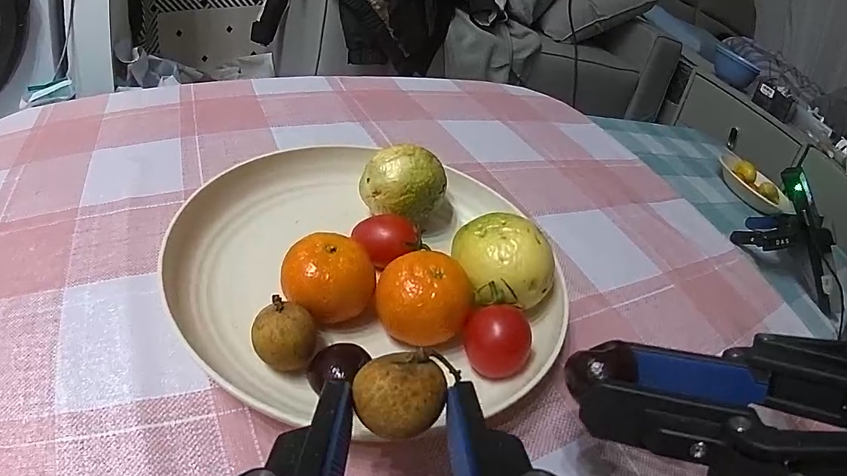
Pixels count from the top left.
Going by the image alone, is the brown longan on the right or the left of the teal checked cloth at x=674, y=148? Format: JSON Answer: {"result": "left"}
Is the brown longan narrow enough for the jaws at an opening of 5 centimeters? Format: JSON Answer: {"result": true}
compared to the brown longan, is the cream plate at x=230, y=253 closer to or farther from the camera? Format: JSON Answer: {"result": "farther"}
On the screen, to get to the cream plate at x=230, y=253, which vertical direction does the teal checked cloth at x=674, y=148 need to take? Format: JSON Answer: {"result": "down"}
